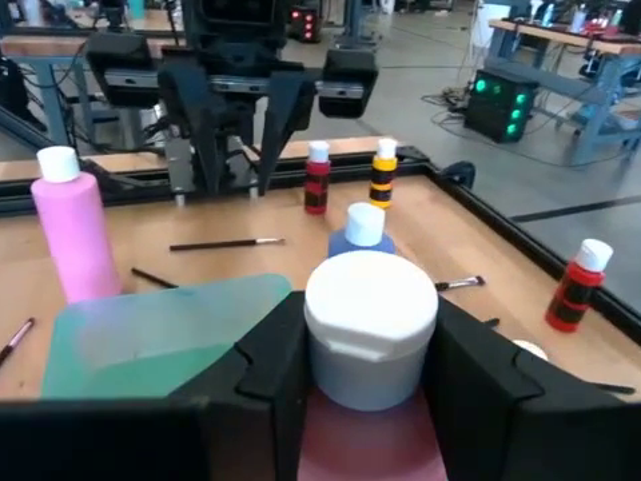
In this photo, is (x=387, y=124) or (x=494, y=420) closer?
(x=494, y=420)

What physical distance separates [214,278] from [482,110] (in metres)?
3.535

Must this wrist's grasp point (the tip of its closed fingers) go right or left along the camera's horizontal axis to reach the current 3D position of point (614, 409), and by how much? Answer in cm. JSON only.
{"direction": "right", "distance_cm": 1.8}

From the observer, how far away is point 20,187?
0.595 metres

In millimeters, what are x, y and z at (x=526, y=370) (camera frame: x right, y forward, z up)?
(32, 67, -20)

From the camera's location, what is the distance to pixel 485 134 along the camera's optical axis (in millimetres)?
3524

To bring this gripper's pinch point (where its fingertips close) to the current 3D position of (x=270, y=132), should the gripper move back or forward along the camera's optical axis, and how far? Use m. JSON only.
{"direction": "forward", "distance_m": 0.162}

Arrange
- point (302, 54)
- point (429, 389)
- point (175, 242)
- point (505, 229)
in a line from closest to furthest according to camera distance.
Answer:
point (429, 389)
point (175, 242)
point (505, 229)
point (302, 54)

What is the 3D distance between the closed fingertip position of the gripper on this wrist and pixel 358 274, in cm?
1.8

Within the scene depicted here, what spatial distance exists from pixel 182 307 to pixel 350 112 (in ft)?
0.708

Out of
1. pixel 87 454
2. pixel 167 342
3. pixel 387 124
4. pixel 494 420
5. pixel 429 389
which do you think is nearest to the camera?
pixel 87 454

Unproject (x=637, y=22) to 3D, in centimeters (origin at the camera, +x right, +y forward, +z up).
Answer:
(217.8, 290.8, 149.9)

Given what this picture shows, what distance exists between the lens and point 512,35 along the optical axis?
11.360 feet

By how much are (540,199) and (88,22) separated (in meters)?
2.509

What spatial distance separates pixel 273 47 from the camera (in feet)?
0.925

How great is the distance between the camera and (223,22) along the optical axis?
0.880ft

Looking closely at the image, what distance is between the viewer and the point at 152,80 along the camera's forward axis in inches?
11.09

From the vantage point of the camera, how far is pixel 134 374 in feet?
1.227

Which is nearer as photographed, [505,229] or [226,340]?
[226,340]

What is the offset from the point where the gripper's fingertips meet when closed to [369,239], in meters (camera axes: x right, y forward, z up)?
(0.022, 0.196, 0.018)

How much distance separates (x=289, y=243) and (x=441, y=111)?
385.4 cm

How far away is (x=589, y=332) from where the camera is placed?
17.83 inches

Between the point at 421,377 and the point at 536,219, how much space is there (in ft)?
8.533

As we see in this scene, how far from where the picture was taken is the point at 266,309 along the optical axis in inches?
15.94

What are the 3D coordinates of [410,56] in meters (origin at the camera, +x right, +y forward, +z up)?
(1.179, 5.627, 2.407)

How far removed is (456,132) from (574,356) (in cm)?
340.0

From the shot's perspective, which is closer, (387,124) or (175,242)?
(175,242)
